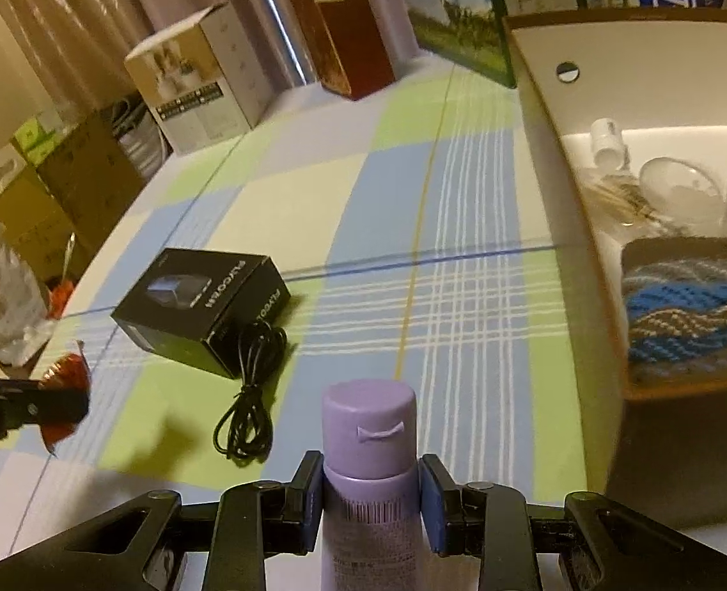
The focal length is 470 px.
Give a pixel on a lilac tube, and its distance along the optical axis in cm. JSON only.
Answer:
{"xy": [369, 483], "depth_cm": 11.1}

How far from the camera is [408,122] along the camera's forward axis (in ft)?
1.603

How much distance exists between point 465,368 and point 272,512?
0.587 ft

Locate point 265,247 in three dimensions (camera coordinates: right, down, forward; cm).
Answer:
(-8.4, -4.2, 40.7)

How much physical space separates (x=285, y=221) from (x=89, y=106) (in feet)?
5.611

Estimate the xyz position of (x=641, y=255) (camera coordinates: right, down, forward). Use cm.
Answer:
(15.2, -2.6, 23.3)

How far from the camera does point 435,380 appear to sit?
25.6cm

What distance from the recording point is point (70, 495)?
10.97 inches

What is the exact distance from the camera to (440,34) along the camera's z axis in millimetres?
568

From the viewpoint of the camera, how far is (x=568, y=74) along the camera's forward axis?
336mm

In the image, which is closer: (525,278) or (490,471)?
(490,471)

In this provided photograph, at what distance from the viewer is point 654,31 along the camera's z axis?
28.7cm

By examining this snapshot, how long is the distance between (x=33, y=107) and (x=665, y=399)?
2.186m

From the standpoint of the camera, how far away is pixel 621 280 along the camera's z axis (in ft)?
0.778

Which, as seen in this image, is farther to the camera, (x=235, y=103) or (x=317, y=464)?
(x=235, y=103)

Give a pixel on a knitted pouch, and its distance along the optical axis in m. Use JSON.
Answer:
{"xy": [697, 317], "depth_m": 0.191}

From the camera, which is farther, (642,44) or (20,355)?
(20,355)

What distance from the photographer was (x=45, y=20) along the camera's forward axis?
1.302 metres

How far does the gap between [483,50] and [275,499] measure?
20.88 inches
